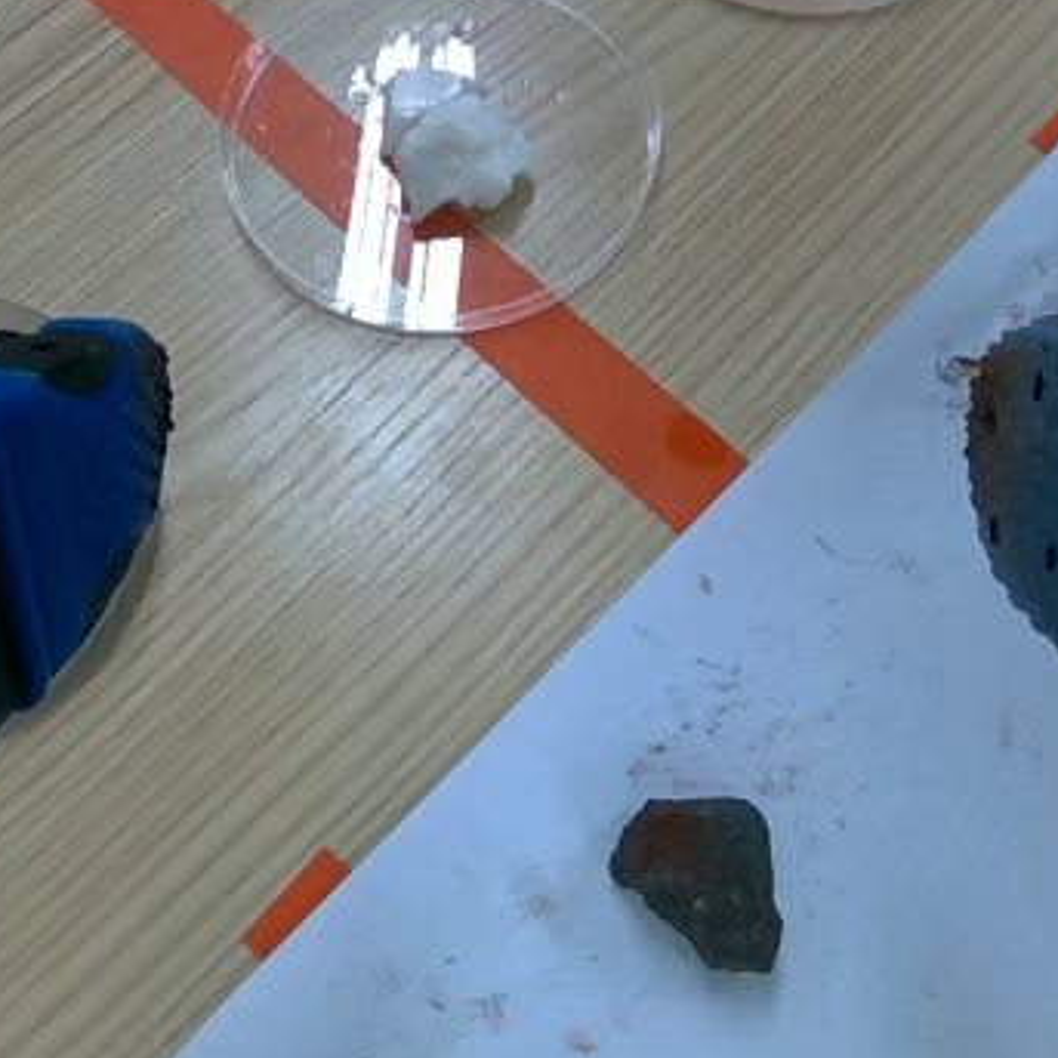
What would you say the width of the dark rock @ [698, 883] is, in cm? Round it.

Somewhere near 2 cm.

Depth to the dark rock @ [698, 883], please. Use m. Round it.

It's roughly 0.18 m from the lens.

